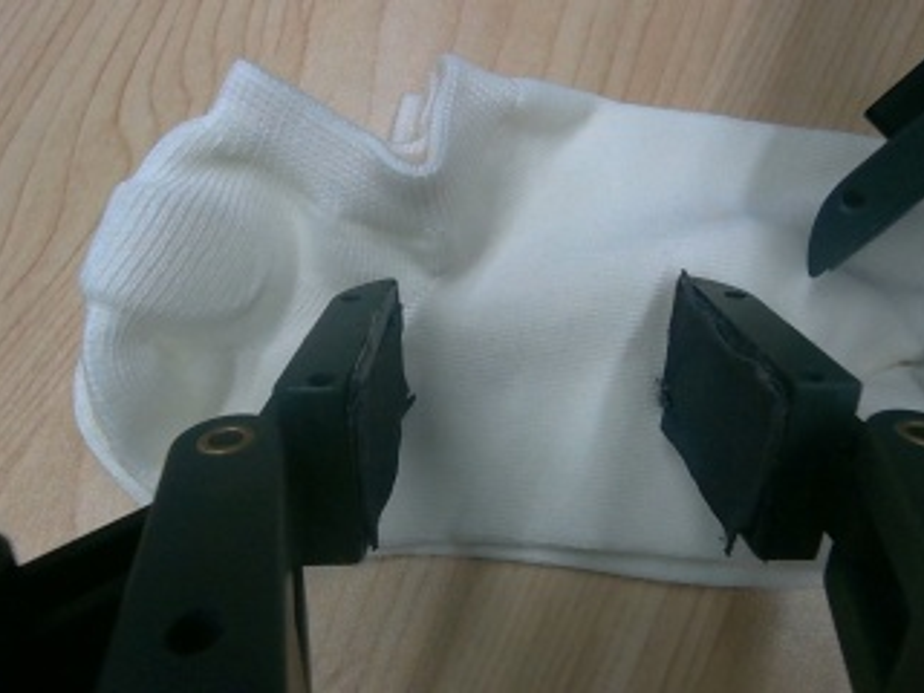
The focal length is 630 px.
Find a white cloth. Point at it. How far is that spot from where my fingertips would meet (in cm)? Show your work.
Where the fingertips would meet: pixel (521, 319), depth ≈ 10.8 cm
White cloth: pixel (538, 203), depth ≈ 10.5 cm
Ahead = object depth - fingertip depth = 10.5 - 10.8 = -0.3 cm
Right of the fingertips ≈ 0.3 cm
Down from the fingertips ≈ -1.9 cm
Distance = √(ahead² + right² + down²) = √((-0.3)² + 0.3² + (-1.9)²) = 1.9 cm
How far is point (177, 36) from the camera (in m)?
0.138
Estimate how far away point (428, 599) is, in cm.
10.4
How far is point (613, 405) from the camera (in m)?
0.097
